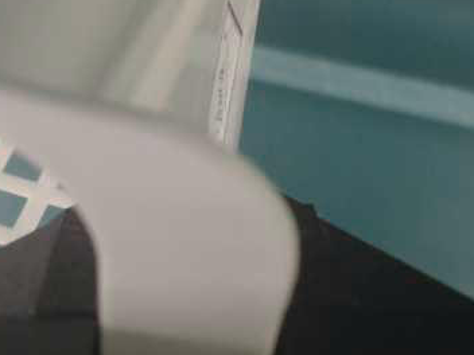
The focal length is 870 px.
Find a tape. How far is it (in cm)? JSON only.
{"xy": [427, 101], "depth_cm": 28.6}
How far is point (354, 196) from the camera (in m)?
0.316
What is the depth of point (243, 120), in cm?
31.2
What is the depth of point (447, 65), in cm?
27.7
